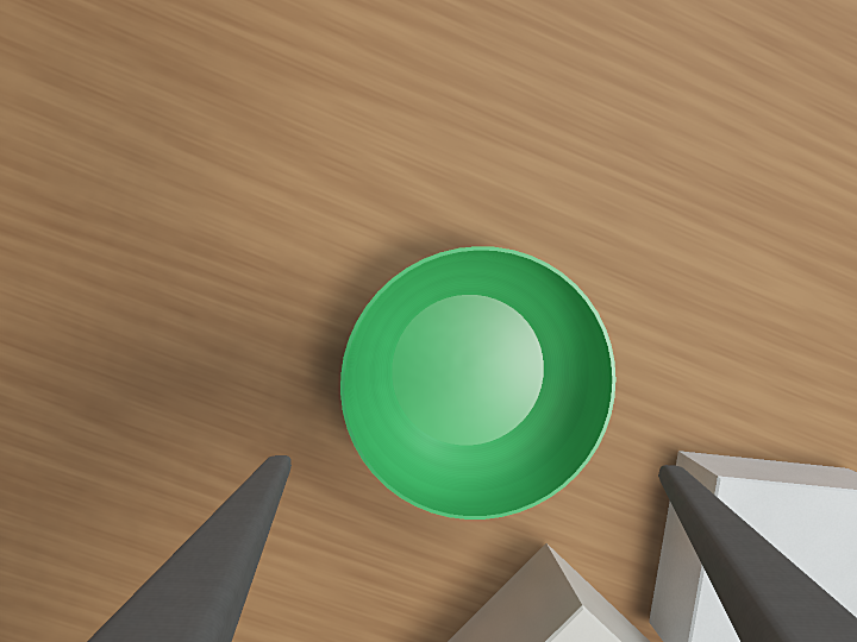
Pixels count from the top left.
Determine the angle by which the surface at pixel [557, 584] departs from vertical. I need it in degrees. 0 deg
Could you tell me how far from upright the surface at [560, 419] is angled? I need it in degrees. 42 deg
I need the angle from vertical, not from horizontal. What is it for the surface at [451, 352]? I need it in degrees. 90 deg
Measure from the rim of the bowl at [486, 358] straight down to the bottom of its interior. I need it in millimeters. 27 millimetres
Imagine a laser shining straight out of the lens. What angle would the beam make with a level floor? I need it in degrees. 83 deg
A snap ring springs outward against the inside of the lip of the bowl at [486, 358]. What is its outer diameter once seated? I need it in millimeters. 90 millimetres
